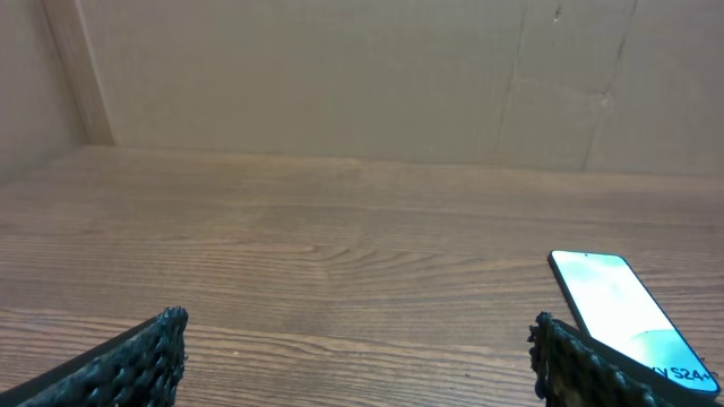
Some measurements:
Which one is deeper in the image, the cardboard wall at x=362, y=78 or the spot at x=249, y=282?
The cardboard wall at x=362, y=78.

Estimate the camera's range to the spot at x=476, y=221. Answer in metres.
0.457 metres.

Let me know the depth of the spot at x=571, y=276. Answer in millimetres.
356 millimetres.

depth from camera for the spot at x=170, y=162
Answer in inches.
23.6 inches.

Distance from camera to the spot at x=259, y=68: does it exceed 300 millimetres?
Yep.

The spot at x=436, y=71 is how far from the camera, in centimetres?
54.7 centimetres.

